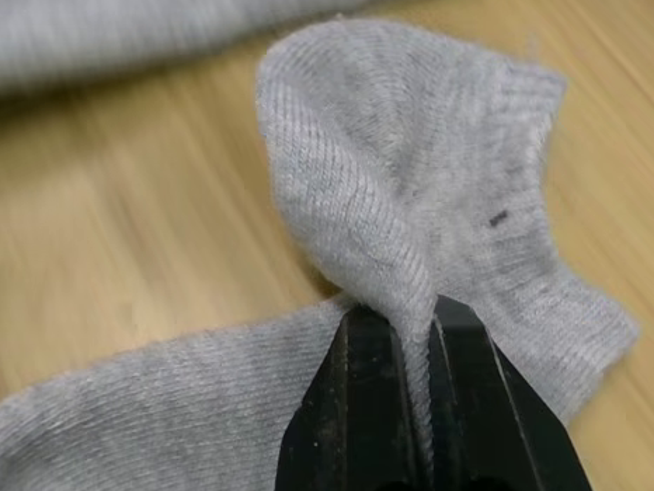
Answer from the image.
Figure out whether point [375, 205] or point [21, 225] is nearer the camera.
point [375, 205]

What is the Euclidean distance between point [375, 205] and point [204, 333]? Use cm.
3.6

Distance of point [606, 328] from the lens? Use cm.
10.8

